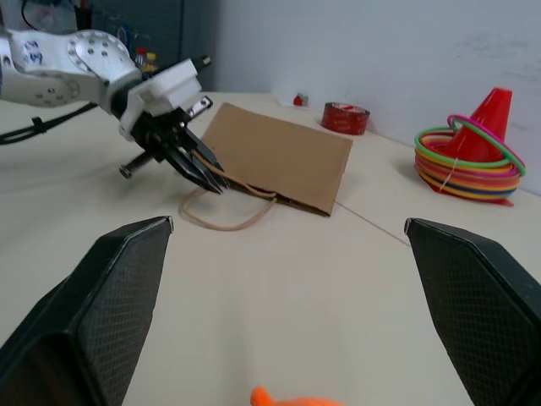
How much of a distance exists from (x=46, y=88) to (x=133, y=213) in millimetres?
138

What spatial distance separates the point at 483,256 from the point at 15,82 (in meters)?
0.365

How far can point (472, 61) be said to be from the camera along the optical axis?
0.648 metres

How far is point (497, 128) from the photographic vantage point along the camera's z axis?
515mm

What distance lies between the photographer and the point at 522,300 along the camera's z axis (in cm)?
5.7

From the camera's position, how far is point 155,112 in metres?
0.297

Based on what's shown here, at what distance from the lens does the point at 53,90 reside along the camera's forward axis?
30.7cm

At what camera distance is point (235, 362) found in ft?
0.669

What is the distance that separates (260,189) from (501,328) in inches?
13.95

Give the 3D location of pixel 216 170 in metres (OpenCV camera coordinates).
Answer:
(-0.053, -0.034, 0.356)

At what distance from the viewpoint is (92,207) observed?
0.321m

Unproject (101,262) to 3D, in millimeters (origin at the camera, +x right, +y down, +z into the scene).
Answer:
(-32, 12, 65)

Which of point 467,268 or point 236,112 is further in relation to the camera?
point 236,112

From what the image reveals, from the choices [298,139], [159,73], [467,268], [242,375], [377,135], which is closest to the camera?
[467,268]

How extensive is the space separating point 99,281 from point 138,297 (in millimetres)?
16

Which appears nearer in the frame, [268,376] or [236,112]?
[268,376]

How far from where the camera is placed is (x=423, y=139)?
57.7cm

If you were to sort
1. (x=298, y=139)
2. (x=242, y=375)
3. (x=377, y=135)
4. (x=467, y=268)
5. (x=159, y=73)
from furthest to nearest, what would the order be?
(x=377, y=135) > (x=298, y=139) > (x=159, y=73) > (x=242, y=375) > (x=467, y=268)

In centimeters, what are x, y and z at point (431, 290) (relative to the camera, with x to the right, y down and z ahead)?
(4.3, 2.3, 8.7)

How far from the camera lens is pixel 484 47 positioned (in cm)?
62.9

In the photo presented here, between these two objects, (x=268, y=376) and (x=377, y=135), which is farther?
(x=377, y=135)

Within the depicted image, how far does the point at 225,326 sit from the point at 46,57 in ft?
0.916

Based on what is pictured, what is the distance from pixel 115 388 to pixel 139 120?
0.287 meters
